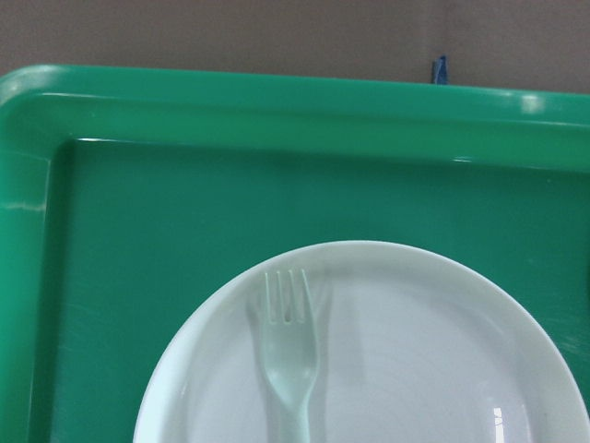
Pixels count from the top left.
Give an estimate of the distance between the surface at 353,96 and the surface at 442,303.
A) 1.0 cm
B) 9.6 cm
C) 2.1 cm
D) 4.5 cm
B

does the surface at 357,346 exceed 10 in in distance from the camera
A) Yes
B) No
B

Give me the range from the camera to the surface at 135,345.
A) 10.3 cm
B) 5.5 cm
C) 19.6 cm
C

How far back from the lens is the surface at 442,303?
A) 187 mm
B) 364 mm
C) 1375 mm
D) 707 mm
A

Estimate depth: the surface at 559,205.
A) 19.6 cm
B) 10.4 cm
A

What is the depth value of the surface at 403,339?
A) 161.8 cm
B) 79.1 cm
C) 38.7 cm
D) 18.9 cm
D

